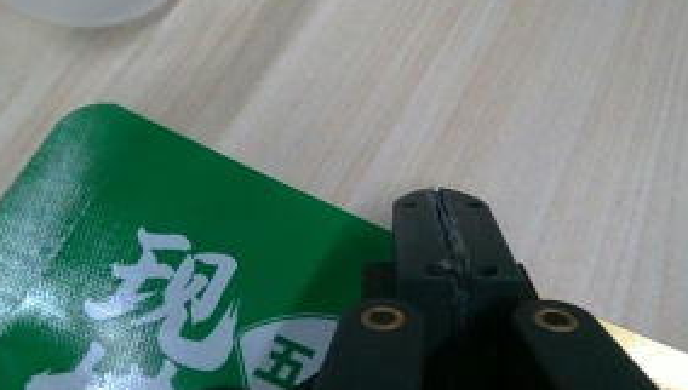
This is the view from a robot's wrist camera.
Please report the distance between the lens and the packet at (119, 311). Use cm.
10.6

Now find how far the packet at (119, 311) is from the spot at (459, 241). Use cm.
6.8

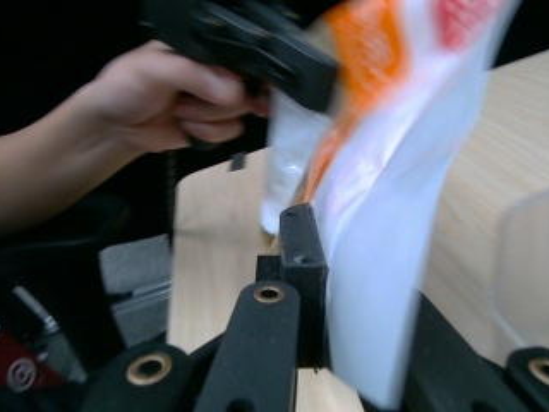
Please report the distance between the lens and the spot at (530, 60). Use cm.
51.3

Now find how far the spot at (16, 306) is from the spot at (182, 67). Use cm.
138.1

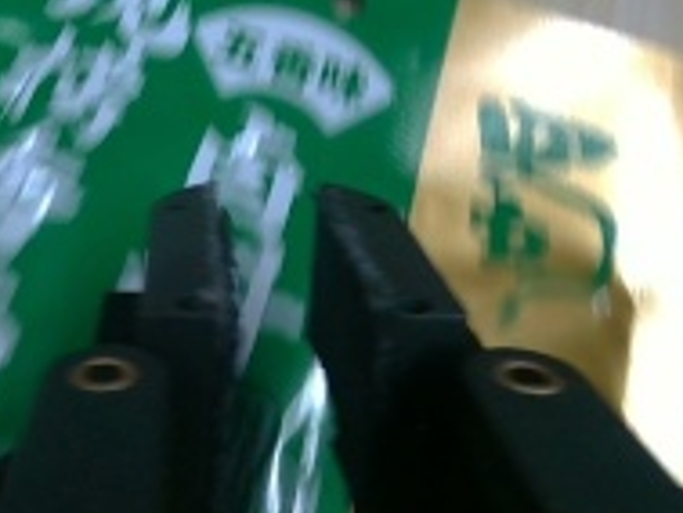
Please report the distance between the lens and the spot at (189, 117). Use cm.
14.2

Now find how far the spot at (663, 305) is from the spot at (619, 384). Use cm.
2.0

